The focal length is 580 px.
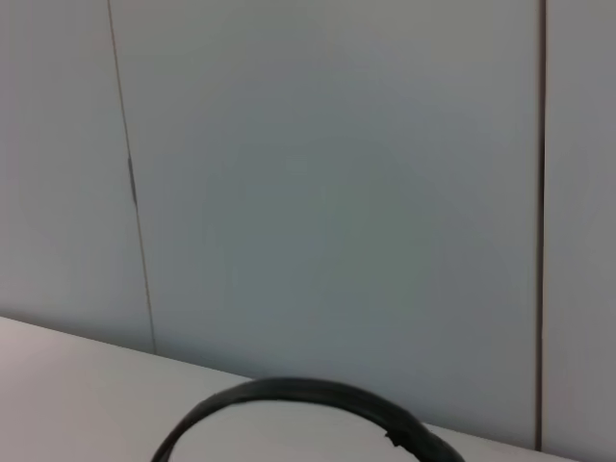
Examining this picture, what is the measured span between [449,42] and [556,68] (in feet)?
0.23

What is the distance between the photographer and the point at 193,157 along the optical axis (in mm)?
536

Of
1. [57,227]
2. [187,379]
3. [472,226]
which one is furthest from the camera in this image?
[57,227]

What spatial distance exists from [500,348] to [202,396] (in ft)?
0.84

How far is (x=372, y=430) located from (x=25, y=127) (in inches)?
19.66

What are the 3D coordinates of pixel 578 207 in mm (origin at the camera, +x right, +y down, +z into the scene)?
(165, -16, 366)

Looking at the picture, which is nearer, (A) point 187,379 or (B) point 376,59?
(B) point 376,59

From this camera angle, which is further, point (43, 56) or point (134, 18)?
point (43, 56)

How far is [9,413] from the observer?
49.8cm

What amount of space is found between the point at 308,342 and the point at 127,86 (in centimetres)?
29.7

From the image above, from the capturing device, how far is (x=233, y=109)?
498 mm

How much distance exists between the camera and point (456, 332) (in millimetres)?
435

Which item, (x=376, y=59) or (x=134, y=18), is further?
(x=134, y=18)

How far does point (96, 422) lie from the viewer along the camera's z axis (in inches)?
18.74

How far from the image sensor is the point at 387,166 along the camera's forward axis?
0.43 meters

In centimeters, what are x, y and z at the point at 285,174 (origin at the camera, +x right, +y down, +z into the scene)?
(-2.4, -4.8, 48.6)

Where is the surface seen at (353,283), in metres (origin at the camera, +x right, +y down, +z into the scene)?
(0.032, 0.042, 0.475)

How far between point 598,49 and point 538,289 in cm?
15.4

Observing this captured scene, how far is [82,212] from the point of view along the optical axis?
2.097ft

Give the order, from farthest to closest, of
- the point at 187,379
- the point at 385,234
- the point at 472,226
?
1. the point at 187,379
2. the point at 385,234
3. the point at 472,226

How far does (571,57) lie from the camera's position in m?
0.35

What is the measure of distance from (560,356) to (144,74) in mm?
423

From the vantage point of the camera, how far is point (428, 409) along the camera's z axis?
465 mm
